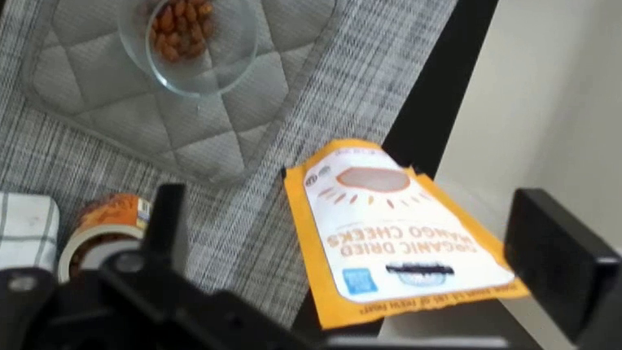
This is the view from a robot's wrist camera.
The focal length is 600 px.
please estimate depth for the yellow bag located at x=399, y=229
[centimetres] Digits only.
42
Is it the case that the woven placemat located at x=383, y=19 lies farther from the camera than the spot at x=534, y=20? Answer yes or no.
No
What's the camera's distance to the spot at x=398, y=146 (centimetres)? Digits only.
55
